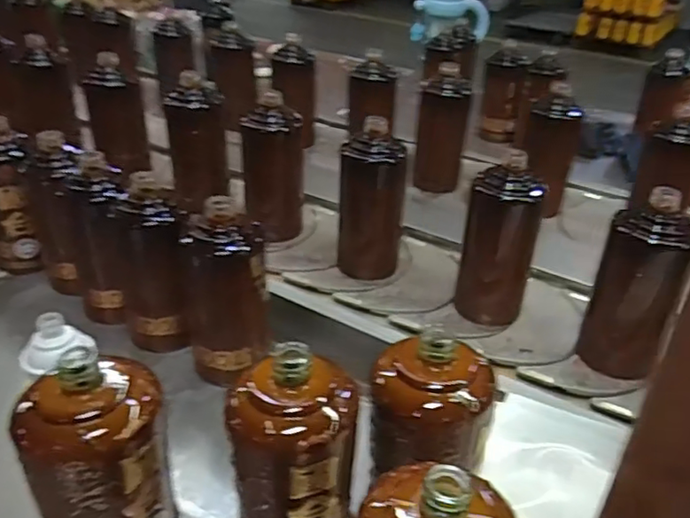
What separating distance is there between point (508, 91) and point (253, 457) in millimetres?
924

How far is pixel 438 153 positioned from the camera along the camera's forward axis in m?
0.926

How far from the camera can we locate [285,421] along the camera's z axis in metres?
0.407

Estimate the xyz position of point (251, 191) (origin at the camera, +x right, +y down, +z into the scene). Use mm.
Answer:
(-123, -89, 795)

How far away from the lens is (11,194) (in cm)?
73.2

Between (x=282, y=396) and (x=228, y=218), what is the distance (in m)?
0.208

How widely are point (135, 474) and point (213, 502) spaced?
135mm

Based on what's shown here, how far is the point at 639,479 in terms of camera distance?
0.866 feet

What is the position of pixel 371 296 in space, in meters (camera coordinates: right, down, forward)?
(0.032, 0.044, 0.706)

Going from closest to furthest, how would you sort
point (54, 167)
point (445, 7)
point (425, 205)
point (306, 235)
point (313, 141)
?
1. point (54, 167)
2. point (306, 235)
3. point (425, 205)
4. point (313, 141)
5. point (445, 7)

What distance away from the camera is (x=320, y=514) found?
0.418 meters

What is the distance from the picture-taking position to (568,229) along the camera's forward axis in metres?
0.866

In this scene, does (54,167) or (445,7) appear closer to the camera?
(54,167)

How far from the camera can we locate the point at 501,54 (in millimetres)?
1110

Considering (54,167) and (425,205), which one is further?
(425,205)

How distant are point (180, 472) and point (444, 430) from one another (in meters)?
0.258

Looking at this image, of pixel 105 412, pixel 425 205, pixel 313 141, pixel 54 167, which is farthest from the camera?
pixel 313 141

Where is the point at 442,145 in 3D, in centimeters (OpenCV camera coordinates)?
(15.1, -17.6, 91.9)

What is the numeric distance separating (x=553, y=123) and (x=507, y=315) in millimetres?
315

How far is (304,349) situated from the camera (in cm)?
40.4

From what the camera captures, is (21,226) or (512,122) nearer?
(21,226)

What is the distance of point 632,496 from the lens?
270mm

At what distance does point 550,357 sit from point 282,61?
67.8 centimetres
